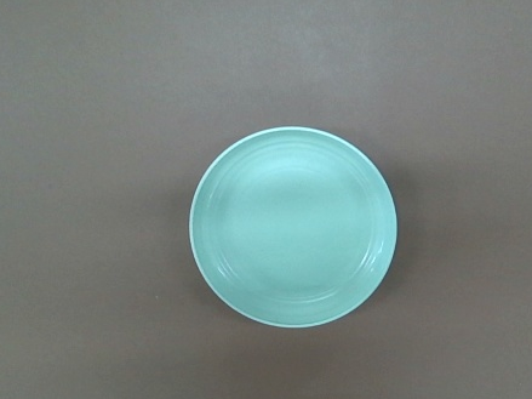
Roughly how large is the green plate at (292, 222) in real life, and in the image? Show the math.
Real span ~ 19.5 cm
Opposite edges: (190, 227), (396, 227)
Apparent span = 396 - 190 = 206 px
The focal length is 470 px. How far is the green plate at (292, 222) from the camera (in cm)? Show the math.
Distance from the camera = focal length * real span / apparent span = 470 * 19.5 / 206 = 44.5 cm
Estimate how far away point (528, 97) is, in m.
0.440
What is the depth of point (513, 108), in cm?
44.3
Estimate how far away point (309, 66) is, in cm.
42.7
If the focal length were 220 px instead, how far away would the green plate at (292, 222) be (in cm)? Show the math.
Distance from the camera = focal length * real span / apparent span = 220 * 19.5 / 206 = 20.8 cm
